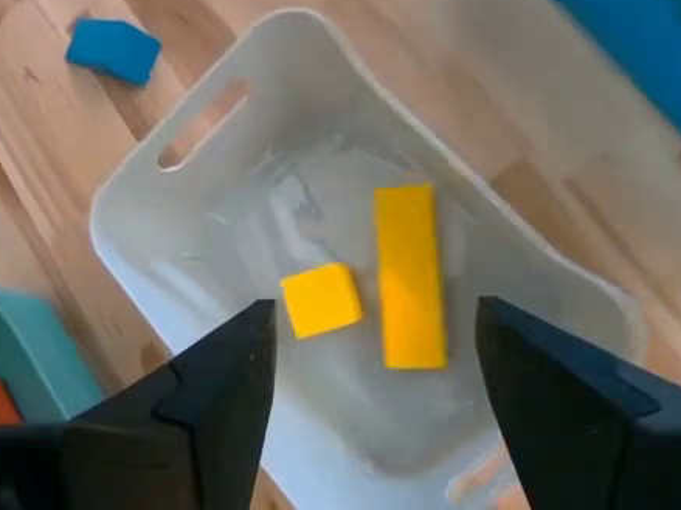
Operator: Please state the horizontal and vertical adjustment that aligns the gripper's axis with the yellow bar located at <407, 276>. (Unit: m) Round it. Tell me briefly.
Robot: Shift 0.03 m to the right and 0.05 m down.
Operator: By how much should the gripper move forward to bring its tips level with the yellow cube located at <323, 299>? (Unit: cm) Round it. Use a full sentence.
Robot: The forward distance from the fingertips along the tool axis to the yellow cube located at <323, 299> is 13 cm.
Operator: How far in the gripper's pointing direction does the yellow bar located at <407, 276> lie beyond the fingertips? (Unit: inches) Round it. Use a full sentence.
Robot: Only counting the approach direction, the yellow bar located at <407, 276> is forward of the fingertip plane by 5 in.
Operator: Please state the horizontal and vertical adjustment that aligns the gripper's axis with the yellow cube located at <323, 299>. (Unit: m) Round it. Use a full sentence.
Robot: The gripper should go 0.02 m to the left and 0.06 m down.
